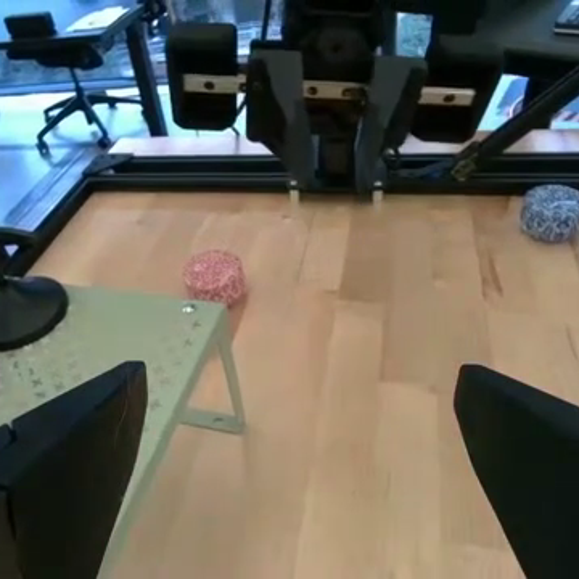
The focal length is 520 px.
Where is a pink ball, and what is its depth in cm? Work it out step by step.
Pixel: (214, 277)
Opposite edges: (184, 278), (245, 278)
Apparent span = 245 − 184 = 61 px
Physical span ≈ 6.3 cm
Distance = focal length × physical span ÷ apparent span = 520 × 6.3 ÷ 61 = 53.7 cm
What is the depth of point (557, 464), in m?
0.076
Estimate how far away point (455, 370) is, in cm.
45.6
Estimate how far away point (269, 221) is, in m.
0.667
